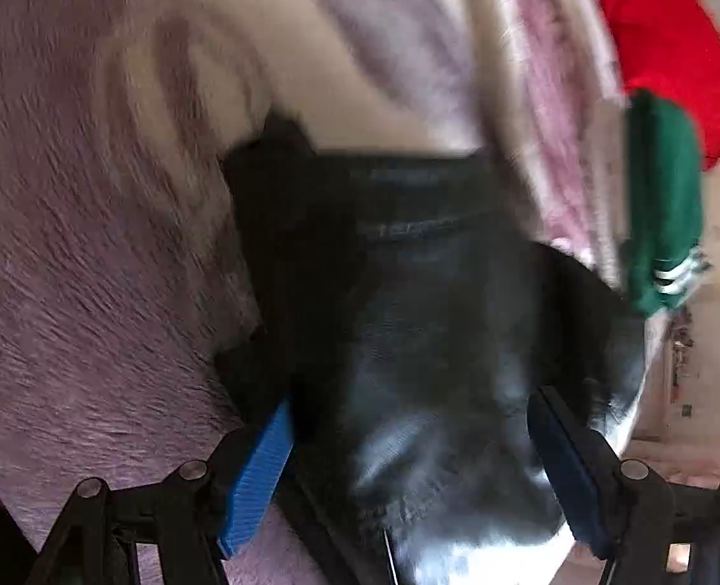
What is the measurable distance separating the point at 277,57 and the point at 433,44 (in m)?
0.13

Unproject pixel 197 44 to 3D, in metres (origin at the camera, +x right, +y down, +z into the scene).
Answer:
(-0.079, -0.111, 0.143)

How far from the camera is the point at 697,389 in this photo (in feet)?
4.07

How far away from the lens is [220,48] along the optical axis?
15.0 centimetres

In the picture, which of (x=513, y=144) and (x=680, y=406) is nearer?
(x=513, y=144)

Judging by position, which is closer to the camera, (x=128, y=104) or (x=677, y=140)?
(x=128, y=104)

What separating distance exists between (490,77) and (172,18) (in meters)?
0.25

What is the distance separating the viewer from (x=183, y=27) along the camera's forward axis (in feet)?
0.45

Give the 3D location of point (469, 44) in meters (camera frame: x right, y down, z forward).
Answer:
(0.083, -0.204, 0.265)

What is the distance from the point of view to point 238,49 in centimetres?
15.5

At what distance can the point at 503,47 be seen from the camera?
265 millimetres

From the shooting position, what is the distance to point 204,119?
5.98 inches

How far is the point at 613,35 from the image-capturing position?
2.270 feet

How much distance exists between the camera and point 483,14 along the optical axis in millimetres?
263

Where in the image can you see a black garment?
(440, 299)

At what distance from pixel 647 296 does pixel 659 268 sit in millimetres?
47

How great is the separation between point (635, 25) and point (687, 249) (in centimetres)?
72.6
